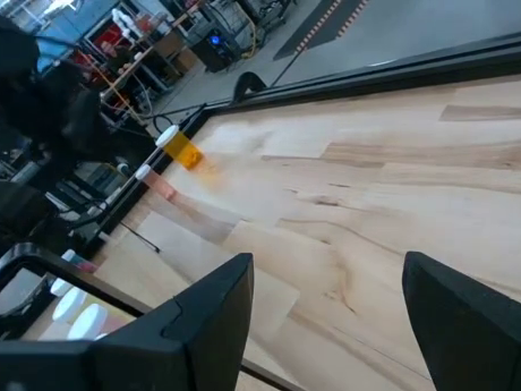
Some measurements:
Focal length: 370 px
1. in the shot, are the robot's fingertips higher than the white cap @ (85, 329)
Yes.
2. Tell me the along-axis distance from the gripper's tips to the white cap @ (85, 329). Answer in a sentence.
Ignoring sideways offset, the white cap @ (85, 329) is ahead of the fingertips along the approach axis by 11.5 cm.
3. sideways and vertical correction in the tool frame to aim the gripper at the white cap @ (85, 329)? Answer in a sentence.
In the gripper's own frame, pointing the fingers straight at the white cap @ (85, 329) calls for a shift of 15.9 cm left and 11.7 cm down.
